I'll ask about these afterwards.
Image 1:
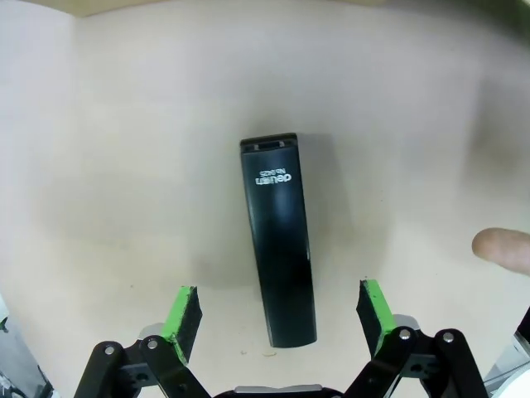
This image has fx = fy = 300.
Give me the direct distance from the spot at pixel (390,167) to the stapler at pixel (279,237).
Approximately 8.8 cm
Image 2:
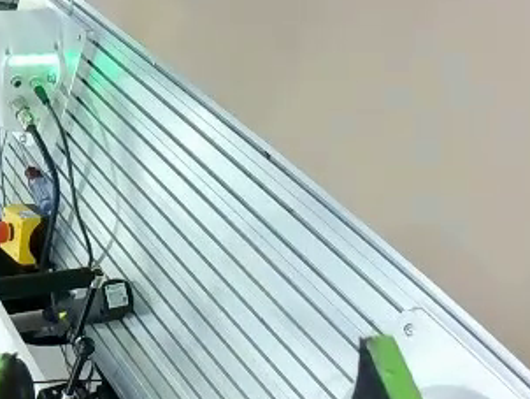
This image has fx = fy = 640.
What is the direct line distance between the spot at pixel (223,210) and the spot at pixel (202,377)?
Approximately 20.4 cm
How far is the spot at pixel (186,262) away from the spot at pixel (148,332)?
Approximately 13.0 cm
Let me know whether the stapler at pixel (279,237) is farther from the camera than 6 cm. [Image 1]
Yes
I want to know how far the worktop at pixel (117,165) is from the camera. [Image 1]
Approximately 17.3 cm
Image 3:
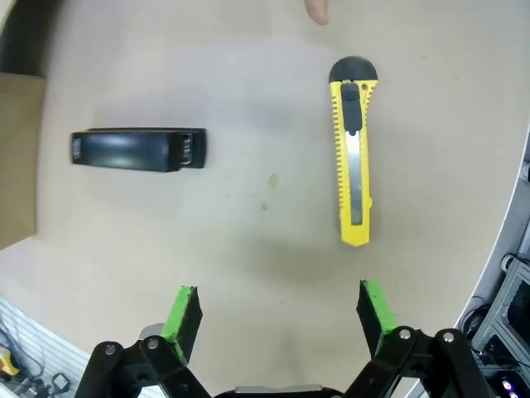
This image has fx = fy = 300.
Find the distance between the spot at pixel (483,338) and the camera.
Approximately 95.5 cm
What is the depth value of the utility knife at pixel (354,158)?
Approximately 21.9 cm
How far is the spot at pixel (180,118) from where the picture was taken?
Approximately 23.5 cm
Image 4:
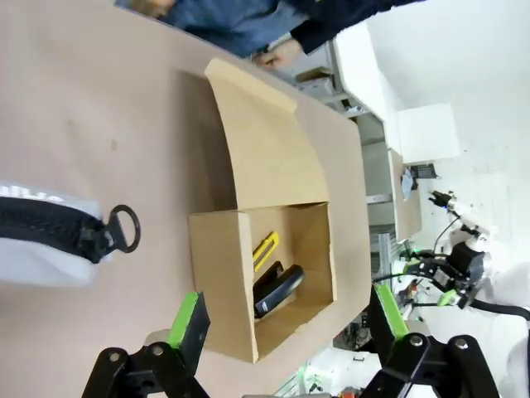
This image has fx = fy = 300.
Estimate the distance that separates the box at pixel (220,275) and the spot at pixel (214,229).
Approximately 5.4 cm
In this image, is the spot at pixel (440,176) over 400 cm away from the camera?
No
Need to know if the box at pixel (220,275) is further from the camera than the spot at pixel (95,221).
Yes
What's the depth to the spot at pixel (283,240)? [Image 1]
Approximately 14.6 cm
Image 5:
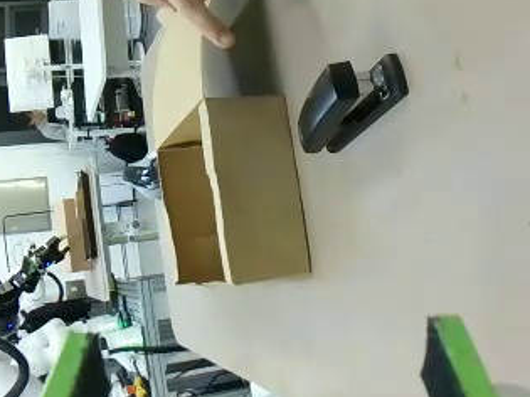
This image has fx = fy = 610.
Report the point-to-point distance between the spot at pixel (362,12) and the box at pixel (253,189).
Approximately 20.5 cm
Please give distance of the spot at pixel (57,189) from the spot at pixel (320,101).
Approximately 610.9 cm
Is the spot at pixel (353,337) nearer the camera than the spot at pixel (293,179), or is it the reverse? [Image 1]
The spot at pixel (293,179)
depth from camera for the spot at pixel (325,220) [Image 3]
Approximately 24.0 cm
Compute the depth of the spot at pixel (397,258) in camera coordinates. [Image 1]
Approximately 20.1 cm
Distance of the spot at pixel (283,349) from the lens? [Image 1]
Approximately 23.2 cm
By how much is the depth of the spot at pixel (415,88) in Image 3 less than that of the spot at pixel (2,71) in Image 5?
584.5 cm
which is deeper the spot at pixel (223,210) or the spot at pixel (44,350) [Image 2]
The spot at pixel (44,350)
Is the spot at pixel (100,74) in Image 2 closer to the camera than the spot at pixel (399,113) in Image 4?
Yes
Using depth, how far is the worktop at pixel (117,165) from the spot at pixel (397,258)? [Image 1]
Approximately 20.2 cm
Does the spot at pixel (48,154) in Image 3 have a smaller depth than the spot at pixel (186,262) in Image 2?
Yes
